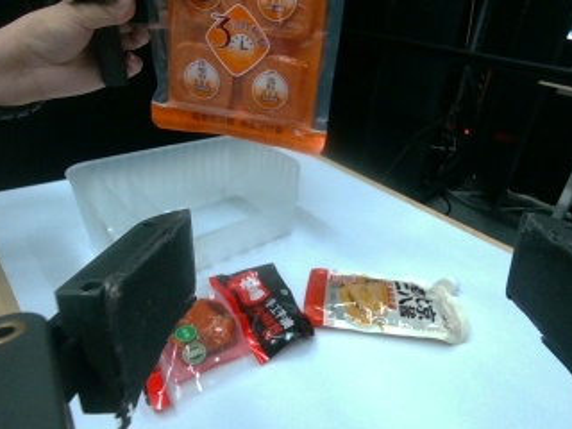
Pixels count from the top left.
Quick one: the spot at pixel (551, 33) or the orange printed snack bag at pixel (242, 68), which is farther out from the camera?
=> spot at pixel (551, 33)
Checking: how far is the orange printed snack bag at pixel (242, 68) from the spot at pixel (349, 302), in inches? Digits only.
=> 9.8
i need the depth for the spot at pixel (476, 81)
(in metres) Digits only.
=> 1.861
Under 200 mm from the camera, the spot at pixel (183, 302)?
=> Yes
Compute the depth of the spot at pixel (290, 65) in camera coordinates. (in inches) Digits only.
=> 14.6
